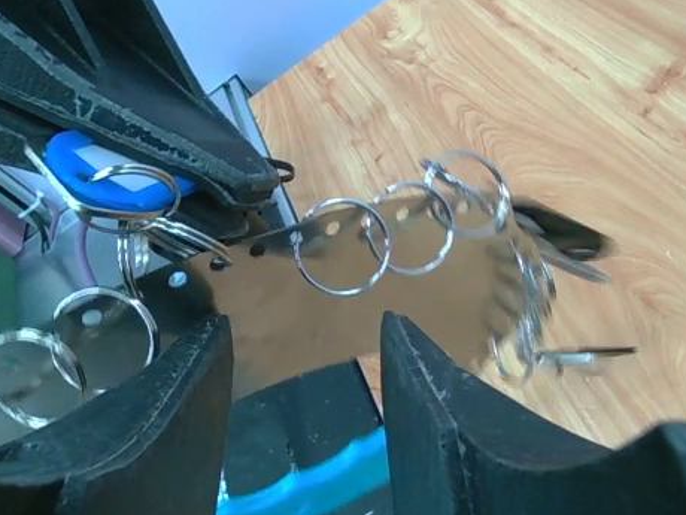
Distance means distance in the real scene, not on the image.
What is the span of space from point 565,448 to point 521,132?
448mm

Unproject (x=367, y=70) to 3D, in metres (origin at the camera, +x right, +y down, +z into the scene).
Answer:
(0.023, -0.185, 0.635)

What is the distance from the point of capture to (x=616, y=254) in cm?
39.9

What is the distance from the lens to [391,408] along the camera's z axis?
122mm

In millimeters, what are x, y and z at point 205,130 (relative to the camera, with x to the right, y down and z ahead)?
(-28, -26, 129)

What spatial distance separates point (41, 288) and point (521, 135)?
0.542 meters

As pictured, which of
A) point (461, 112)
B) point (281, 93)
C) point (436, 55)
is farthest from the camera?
point (281, 93)

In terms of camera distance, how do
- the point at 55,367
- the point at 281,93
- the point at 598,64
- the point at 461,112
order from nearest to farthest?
the point at 55,367 < the point at 598,64 < the point at 461,112 < the point at 281,93

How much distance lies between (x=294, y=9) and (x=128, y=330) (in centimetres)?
65.5

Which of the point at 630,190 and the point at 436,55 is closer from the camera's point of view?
the point at 630,190

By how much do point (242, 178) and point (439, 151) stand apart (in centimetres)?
41.8

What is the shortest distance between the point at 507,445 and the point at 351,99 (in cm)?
57.4

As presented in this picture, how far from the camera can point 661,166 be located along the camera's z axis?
41.8 cm

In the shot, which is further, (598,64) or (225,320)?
(598,64)

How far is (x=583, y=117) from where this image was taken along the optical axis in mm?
471

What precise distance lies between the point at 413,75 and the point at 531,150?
0.539 feet

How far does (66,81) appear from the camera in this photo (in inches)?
4.34

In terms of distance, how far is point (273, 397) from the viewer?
0.463 m

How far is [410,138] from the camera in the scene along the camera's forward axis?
55.0 cm

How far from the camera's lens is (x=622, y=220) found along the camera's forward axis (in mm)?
411

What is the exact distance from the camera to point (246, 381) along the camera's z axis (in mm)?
153

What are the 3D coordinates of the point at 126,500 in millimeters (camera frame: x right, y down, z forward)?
(-22, 25, 65)

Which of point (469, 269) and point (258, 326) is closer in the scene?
point (258, 326)
